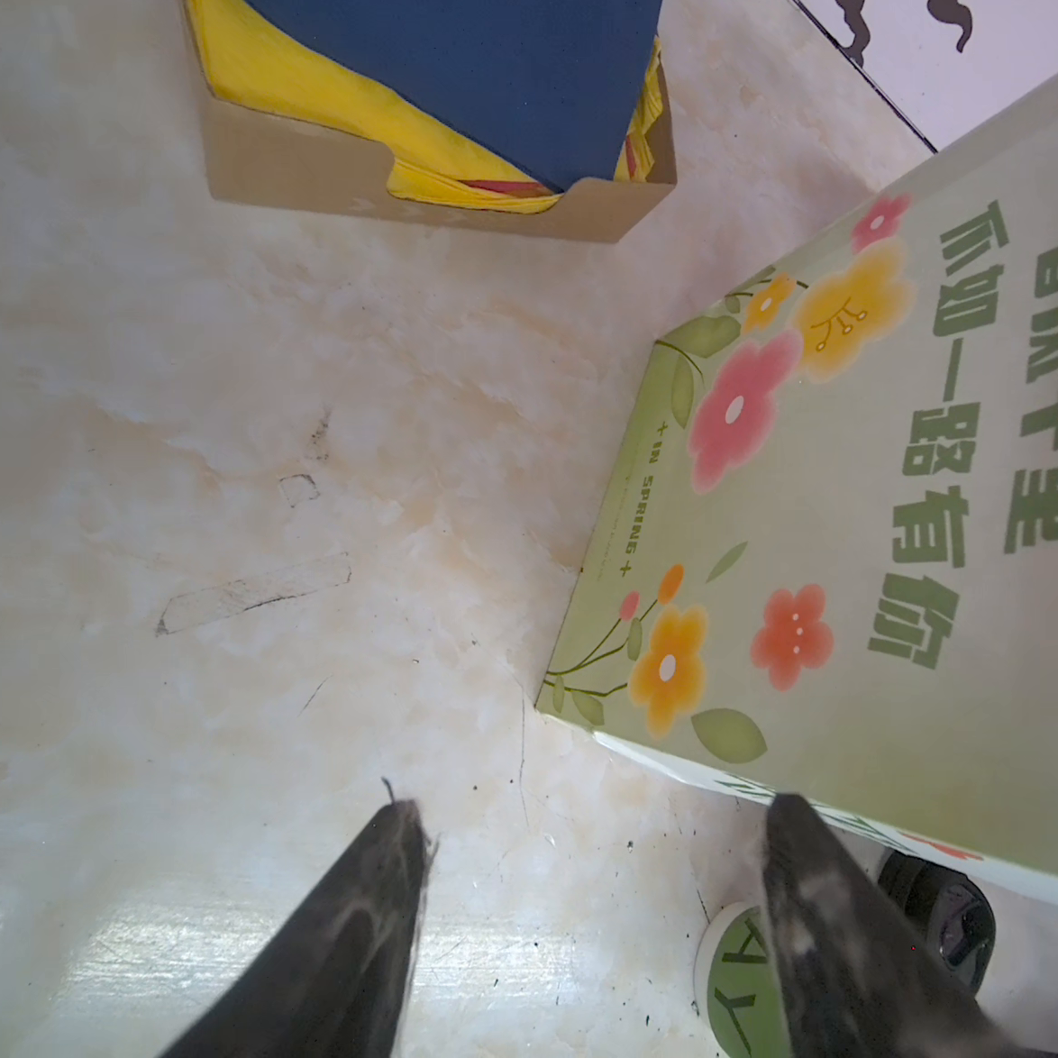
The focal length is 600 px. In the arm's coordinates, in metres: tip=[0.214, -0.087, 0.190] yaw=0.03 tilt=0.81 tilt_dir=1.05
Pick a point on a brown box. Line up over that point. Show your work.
Brown box: at (281, 162)
Where the gripper would land: (363, 705)
Offset right in the picture ≈ -0.051 m
Offset up in the picture ≈ 0.196 m
Picture right, in the arm's axes = (cos(yaw), sin(yaw)) = (cos(0.03), sin(0.03)) = (1.000, 0.030)
Picture up, in the arm's axes = (-sin(yaw), cos(yaw)) = (-0.030, 1.000)
Move = offset right × picture right + offset up × picture up = -0.051 × (1.000, 0.030) + 0.196 × (-0.030, 1.000) = (-0.057, 0.194) m
Target = tip + move = (0.214, -0.087) + (-0.057, 0.194) = (0.157, 0.107) m
Length of the move = √((-0.057)² + 0.194²) = 0.202 m
Lined up before the move (within 0.02 m)? 0.202 ≥ 0.02, so no
